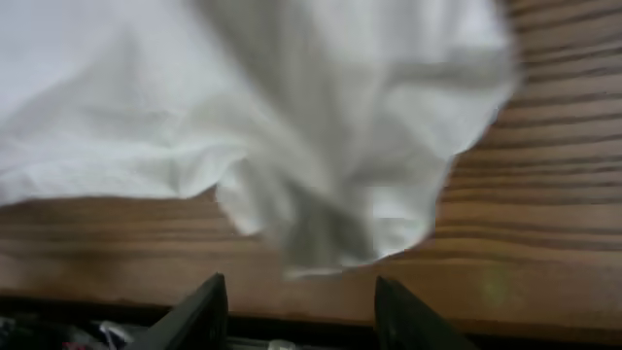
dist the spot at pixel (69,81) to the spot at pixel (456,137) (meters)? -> About 0.176 meters.
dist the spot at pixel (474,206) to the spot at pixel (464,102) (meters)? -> About 0.055 meters.
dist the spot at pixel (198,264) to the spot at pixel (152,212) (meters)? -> About 0.056 meters.
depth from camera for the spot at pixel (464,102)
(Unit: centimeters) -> About 11.2 centimeters.
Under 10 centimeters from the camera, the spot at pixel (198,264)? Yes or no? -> No.
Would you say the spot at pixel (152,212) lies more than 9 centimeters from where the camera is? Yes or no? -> Yes.
